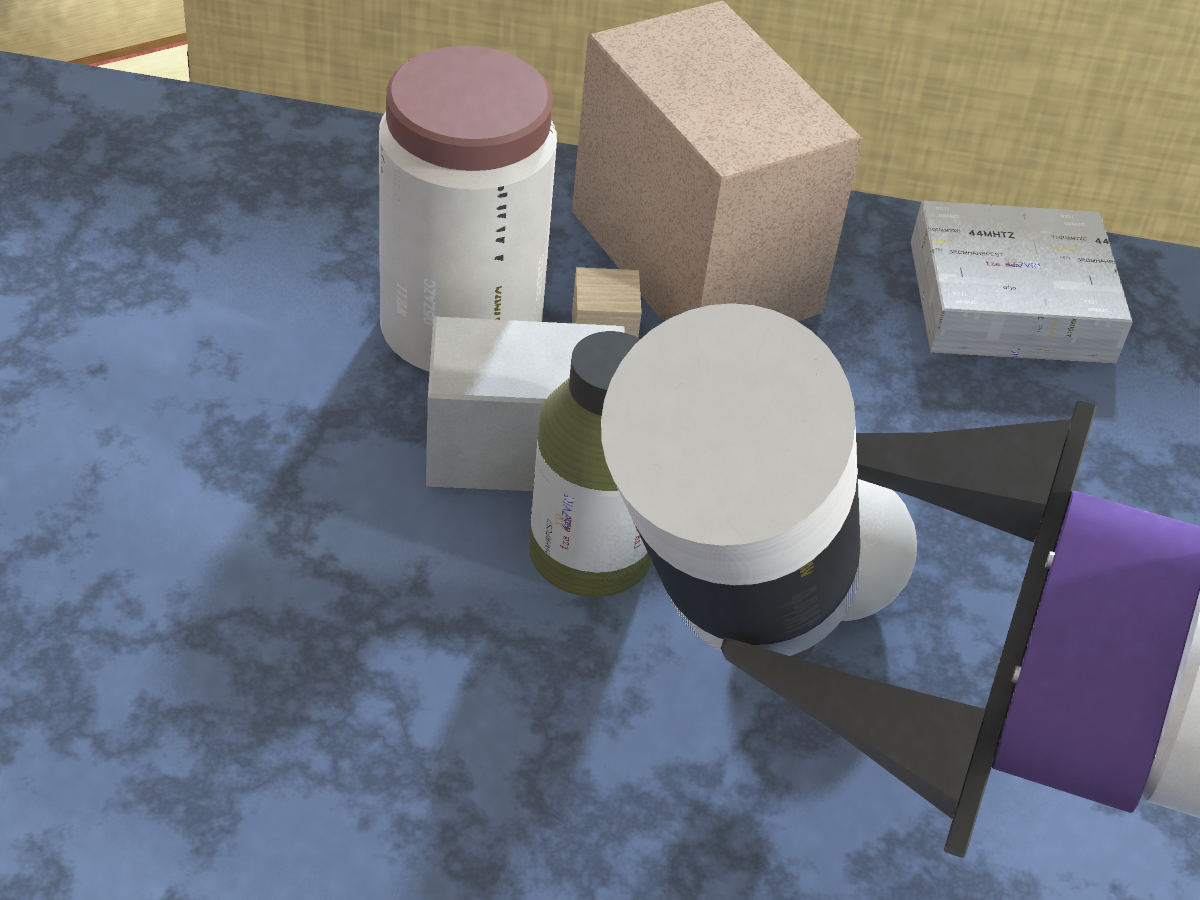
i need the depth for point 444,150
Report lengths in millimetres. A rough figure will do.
690 mm.
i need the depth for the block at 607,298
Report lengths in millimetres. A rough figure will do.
780 mm.
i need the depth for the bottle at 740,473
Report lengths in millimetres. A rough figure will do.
431 mm.
